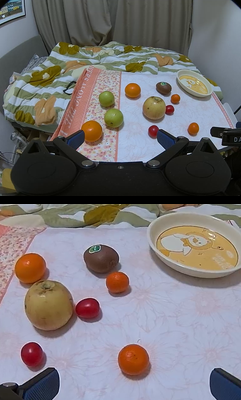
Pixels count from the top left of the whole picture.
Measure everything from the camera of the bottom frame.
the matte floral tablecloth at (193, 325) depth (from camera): 33cm
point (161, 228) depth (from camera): 46cm
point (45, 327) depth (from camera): 31cm
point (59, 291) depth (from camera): 31cm
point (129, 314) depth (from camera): 35cm
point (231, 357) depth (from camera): 29cm
